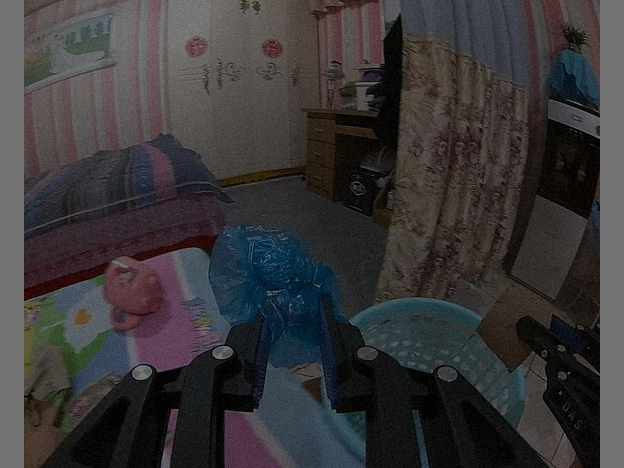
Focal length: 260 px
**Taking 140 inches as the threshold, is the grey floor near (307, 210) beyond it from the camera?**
no

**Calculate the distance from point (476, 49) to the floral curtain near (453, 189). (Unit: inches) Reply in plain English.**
A string stretched from point (476, 49) to the floral curtain near (453, 189) would measure 18 inches.

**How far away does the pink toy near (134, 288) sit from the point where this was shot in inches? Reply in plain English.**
The distance between the lens and the pink toy near (134, 288) is 11 inches.

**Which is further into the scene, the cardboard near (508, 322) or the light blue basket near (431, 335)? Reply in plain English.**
Of the cardboard near (508, 322) and the light blue basket near (431, 335), the camera is farther from the light blue basket.

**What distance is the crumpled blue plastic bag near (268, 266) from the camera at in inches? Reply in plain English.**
From the look of it, the crumpled blue plastic bag near (268, 266) is 5 inches from the camera.

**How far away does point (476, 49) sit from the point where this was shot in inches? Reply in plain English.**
From the lens, point (476, 49) is about 21 inches away.

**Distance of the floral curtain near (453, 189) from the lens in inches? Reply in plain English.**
The floral curtain near (453, 189) appears at a camera distance of 28 inches.

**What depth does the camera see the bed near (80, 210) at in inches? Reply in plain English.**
Relative to the camera, the bed near (80, 210) sits at a depth of 29 inches.

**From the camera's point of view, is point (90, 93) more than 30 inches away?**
yes

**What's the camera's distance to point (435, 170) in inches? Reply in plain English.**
The camera is separated from point (435, 170) by 25 inches.

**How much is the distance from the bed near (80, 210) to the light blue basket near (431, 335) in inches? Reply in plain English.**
distance from the bed near (80, 210) to the light blue basket near (431, 335) is roughly 46 inches

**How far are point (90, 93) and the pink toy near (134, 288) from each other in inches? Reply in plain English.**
Taking depth into account, point (90, 93) and the pink toy near (134, 288) are 115 inches apart.

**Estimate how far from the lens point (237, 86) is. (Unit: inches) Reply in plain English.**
From where the picture was taken, point (237, 86) is about 84 inches away.

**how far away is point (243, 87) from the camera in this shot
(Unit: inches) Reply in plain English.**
The depth at point (243, 87) is 85 inches.

